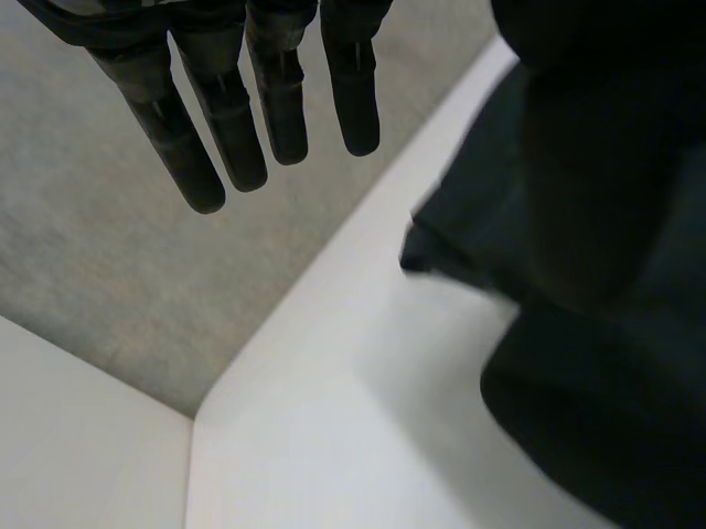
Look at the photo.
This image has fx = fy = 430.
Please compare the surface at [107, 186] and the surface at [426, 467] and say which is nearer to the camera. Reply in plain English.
The surface at [107, 186] and the surface at [426, 467] differ in depth, and the closer of them is the surface at [426, 467].
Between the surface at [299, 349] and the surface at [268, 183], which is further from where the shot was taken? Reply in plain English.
Of the surface at [268, 183] and the surface at [299, 349], the more distant from the viewpoint is the surface at [268, 183].
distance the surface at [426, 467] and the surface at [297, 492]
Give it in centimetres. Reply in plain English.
Measured point to point, the surface at [426, 467] and the surface at [297, 492] are 12.4 centimetres apart.
